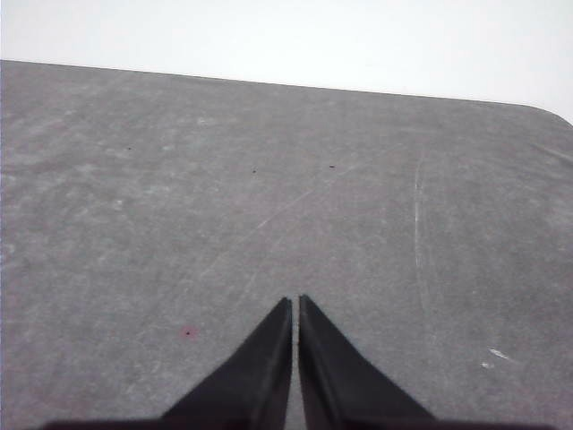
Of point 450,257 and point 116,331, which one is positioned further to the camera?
point 450,257

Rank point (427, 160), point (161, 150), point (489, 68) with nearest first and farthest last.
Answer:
point (161, 150), point (427, 160), point (489, 68)

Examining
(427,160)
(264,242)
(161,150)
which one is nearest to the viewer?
(264,242)

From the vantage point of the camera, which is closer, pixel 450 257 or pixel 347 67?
pixel 450 257

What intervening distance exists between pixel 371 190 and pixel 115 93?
41.2 cm

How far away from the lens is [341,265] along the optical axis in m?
0.314

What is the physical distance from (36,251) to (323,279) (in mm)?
214

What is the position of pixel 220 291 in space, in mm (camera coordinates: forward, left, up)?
(281, 51, -54)

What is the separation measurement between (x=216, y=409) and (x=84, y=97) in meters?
0.606

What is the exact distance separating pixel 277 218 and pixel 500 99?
52.1 centimetres

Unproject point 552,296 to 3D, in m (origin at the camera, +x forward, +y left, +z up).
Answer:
(0.301, -0.191, -0.062)

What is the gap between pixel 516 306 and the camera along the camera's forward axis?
0.952 ft

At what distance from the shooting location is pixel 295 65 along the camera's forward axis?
671 millimetres

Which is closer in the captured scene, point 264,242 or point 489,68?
point 264,242

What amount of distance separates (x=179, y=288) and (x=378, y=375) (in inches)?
8.81

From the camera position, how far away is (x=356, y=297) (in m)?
0.286

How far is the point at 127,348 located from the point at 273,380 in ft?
0.625

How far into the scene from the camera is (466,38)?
2.080 feet

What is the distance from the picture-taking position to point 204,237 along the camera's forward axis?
1.079ft

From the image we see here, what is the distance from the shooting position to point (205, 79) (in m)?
0.681

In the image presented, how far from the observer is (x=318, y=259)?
12.51 inches

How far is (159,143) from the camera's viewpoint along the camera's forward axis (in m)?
0.466

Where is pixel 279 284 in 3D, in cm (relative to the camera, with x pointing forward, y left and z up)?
(29.2, 1.0, -5.1)
